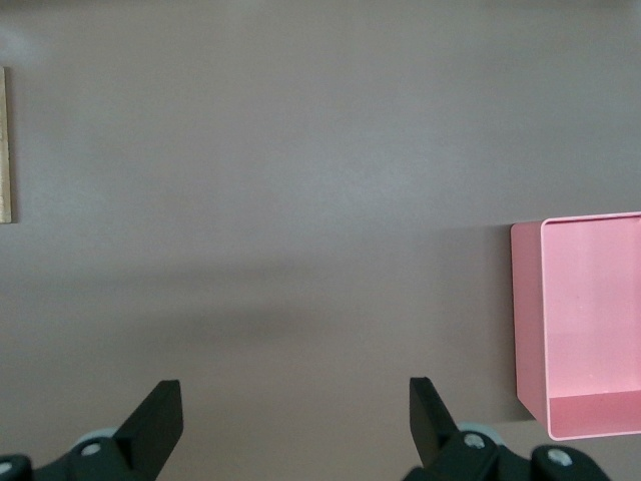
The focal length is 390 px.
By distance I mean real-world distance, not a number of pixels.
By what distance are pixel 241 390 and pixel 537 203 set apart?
57.3 cm

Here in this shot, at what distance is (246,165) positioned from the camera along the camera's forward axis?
0.613m

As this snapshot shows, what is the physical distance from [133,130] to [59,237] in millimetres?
208

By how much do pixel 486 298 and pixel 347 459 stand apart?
356mm

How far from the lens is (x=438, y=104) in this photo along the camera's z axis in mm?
616

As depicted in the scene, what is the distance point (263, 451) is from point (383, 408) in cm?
21.1

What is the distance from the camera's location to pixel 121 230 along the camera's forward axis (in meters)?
0.614

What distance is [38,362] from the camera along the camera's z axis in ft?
2.039

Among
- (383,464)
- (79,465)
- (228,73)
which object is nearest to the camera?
(79,465)

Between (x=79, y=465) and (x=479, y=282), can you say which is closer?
(x=79, y=465)

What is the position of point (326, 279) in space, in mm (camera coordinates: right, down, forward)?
(5, 60, 628)

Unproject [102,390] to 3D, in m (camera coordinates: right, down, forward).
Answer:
(-0.360, 0.242, 0.627)

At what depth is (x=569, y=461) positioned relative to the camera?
0.092 m

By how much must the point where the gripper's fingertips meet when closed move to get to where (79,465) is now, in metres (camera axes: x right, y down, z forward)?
(-0.051, -0.003, -0.067)

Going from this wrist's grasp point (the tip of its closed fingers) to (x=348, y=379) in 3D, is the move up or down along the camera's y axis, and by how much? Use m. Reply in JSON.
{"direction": "down", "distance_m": 0.167}

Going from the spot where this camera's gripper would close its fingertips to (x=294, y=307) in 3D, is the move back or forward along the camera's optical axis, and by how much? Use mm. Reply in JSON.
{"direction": "forward", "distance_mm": 466}

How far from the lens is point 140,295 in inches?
24.43

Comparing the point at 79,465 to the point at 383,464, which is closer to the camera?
the point at 79,465

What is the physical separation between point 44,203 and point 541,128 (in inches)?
31.64

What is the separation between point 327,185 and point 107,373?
46.9 centimetres

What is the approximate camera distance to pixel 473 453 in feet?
0.323

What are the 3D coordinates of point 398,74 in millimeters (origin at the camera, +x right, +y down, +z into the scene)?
(119, -265, 611)

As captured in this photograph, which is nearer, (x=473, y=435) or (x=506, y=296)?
(x=473, y=435)

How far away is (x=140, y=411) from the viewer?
0.407 ft

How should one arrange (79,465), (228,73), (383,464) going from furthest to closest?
(383,464) > (228,73) > (79,465)

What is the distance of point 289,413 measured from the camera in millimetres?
639

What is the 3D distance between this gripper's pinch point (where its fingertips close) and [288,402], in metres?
0.519
